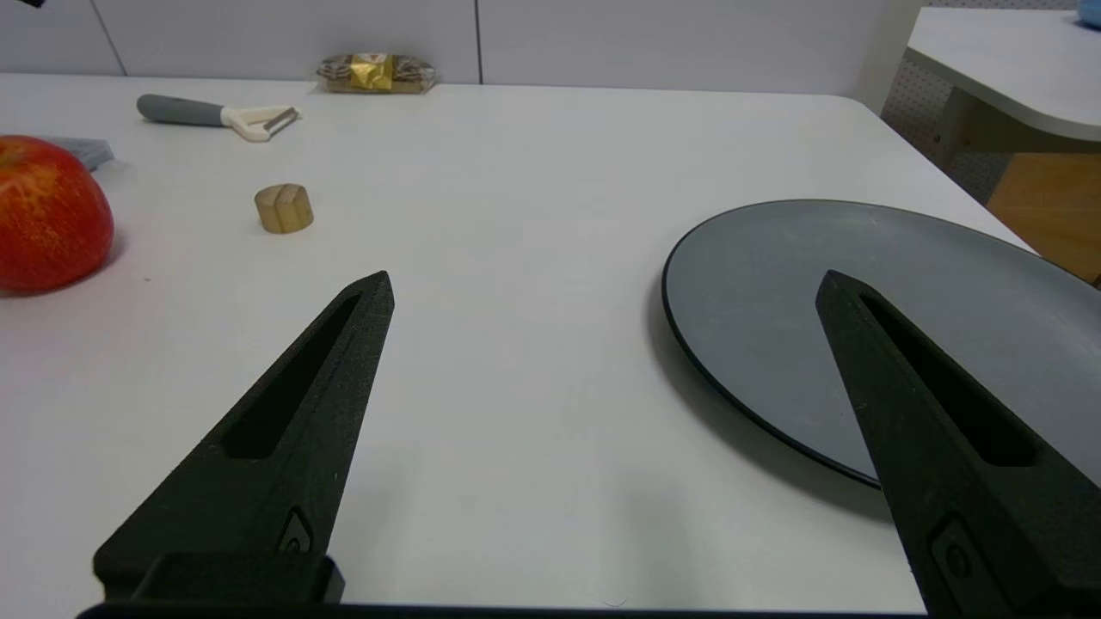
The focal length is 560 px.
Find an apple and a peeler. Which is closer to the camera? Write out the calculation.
Apple: at (55, 211), depth ~ 28.9 cm
Peeler: at (162, 108), depth ~ 49.9 cm
Compare the depths: 28.9 < 49.9
Answer: apple
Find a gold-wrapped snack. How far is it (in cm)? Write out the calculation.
Pixel: (353, 71)
Endpoints: (316, 72), (435, 74)
Span in pixels = sqrt((435 - 316)**2 + (74 - 72)**2) = 119 px
True span ~ 12.1 cm
Distance = focal length * true span / span in pixels = 560 * 12.1 / 119 = 56.9 cm
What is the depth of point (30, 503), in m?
0.207
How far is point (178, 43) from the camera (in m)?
0.602
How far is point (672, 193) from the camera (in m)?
0.413
